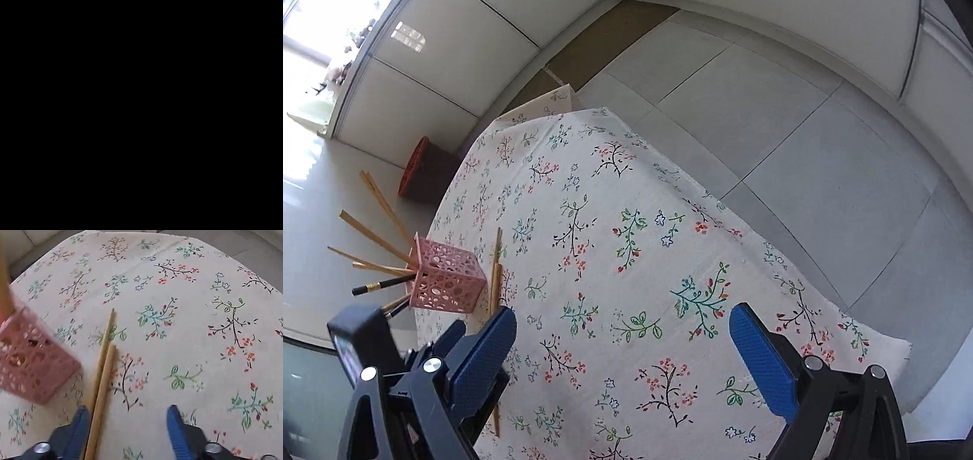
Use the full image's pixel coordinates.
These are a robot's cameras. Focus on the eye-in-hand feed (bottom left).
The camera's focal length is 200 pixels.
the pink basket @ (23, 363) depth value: 15.0 cm
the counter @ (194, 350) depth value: 18.4 cm
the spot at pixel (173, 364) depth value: 18.3 cm
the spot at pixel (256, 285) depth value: 20.2 cm
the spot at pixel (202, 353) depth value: 18.1 cm
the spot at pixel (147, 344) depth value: 20.0 cm
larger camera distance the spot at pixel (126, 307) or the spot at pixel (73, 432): the spot at pixel (126, 307)
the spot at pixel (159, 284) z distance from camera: 23.6 cm
